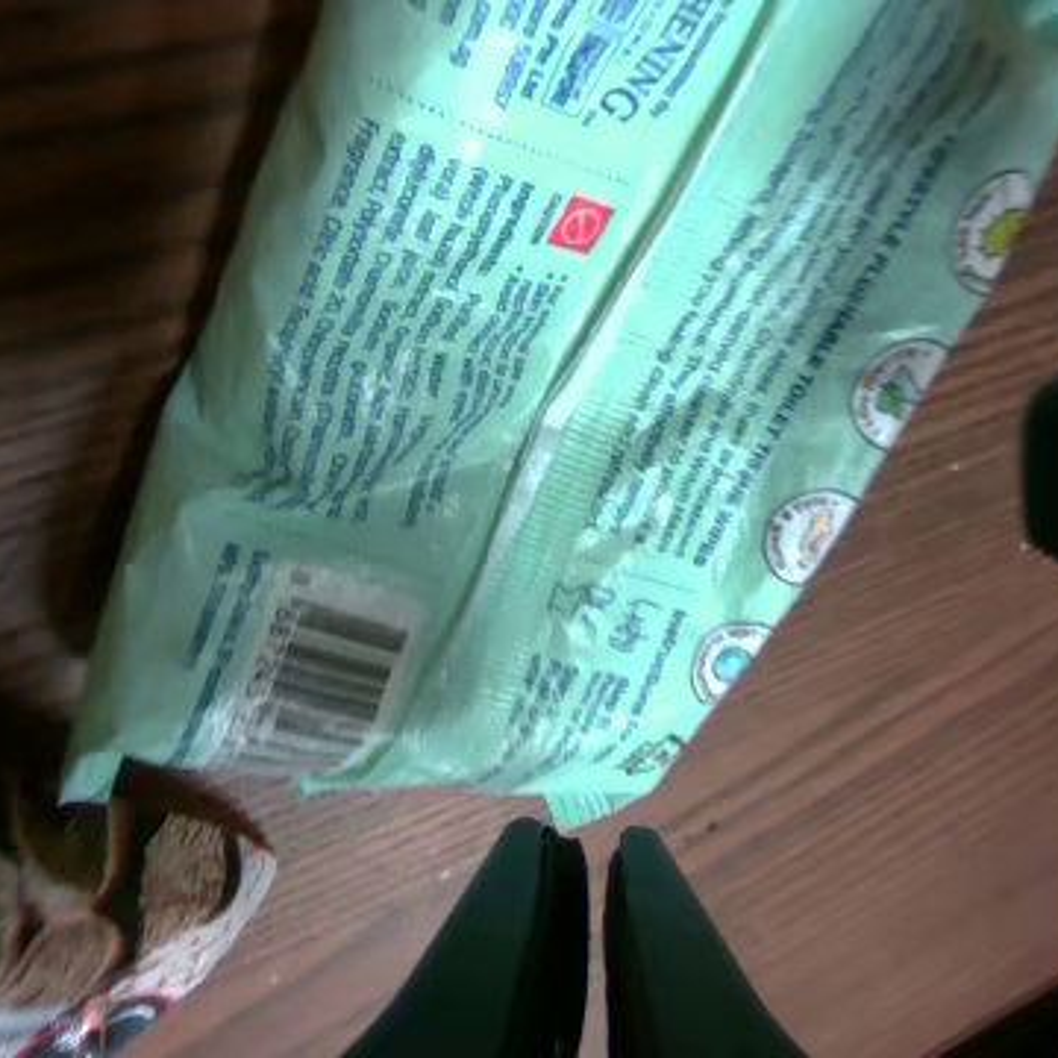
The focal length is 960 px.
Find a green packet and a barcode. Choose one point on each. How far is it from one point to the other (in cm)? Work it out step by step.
Green packet: pixel (630, 224), depth ≈ 8.9 cm
Barcode: pixel (330, 650), depth ≈ 9.8 cm
Gap across the image ≈ 5.1 cm
Depth gap = 9.8 − 8.9 = 0.9 cm
Distance = √(gap across the image² + depth gap²) = √(5.1² + 0.9²) = 5.2 cm
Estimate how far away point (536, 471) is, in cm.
10.0
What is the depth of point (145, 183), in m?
0.091
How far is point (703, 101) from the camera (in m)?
0.084
